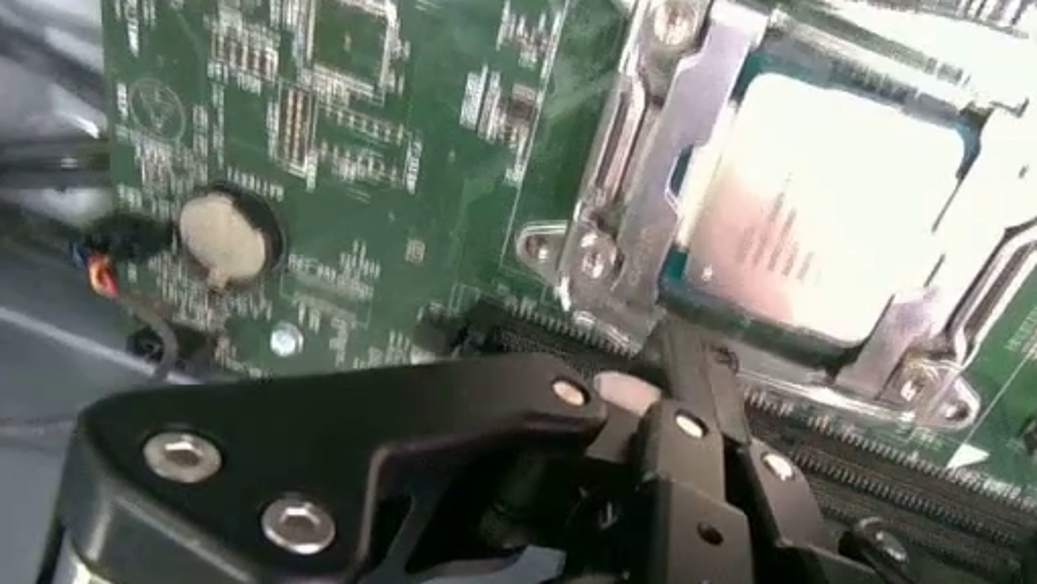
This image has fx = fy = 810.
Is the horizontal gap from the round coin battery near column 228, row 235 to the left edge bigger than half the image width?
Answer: no
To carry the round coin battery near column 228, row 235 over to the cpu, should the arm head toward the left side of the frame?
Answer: no
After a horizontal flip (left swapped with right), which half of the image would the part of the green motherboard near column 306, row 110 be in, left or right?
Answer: right
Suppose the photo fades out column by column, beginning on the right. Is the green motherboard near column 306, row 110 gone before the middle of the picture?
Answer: no
